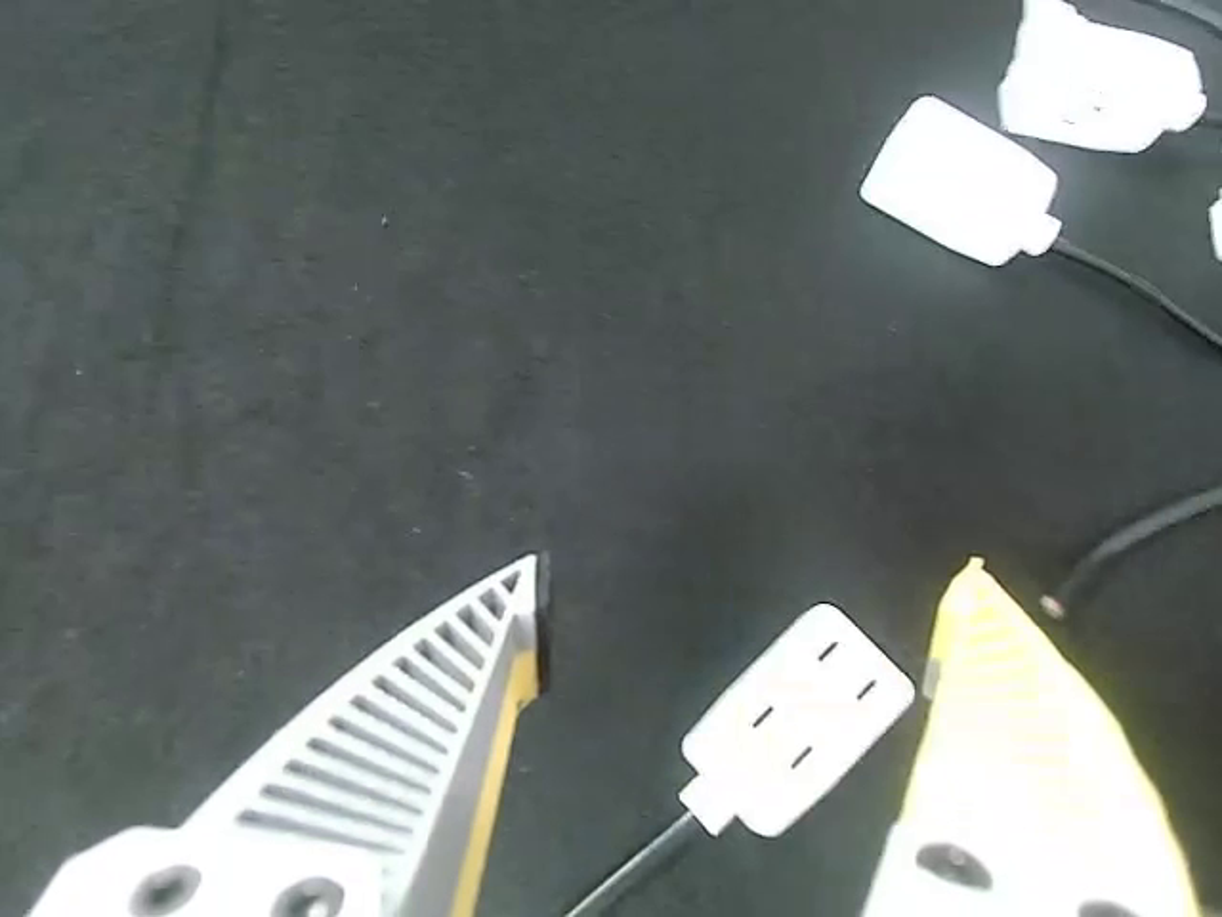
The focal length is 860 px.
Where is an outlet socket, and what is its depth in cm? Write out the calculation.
Position in the image: (802, 717)
Endpoints: (698, 820), (873, 644)
Apparent size = sqrt((873 - 698)**2 + (820 - 644)**2) = 248 px
Physical size ~ 6.7 cm
Distance = focal length * physical size / apparent size = 860 * 6.7 / 248 = 23.2 cm
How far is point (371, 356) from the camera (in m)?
0.26
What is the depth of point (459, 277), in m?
0.28
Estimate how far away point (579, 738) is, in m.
0.22
